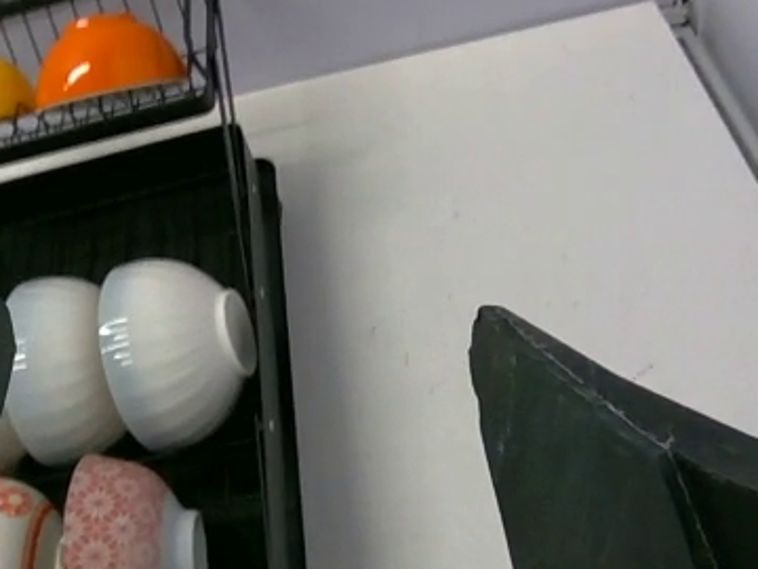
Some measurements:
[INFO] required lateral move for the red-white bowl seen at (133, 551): left
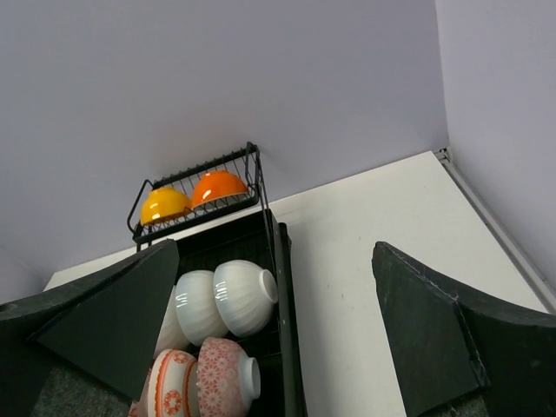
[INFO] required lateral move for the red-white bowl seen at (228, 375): left
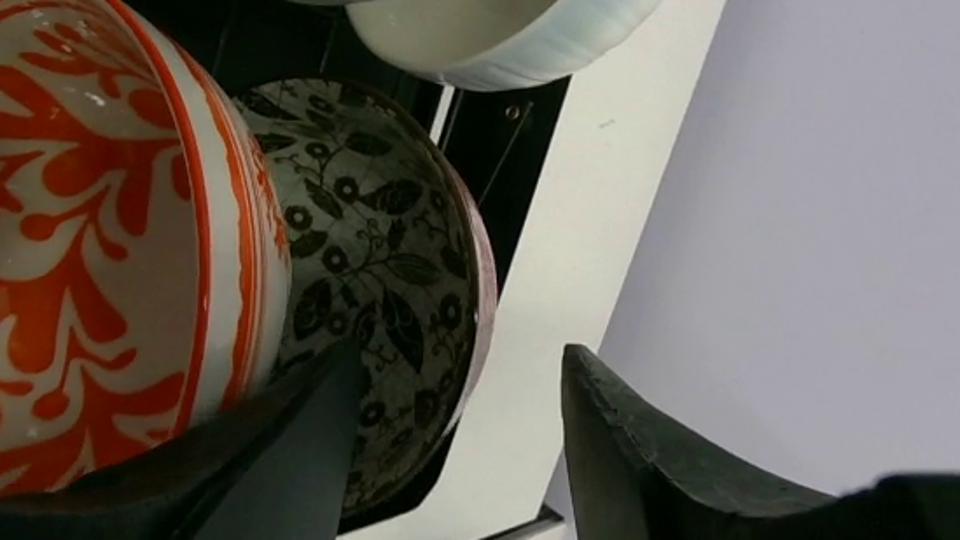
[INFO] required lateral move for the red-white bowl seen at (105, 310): left
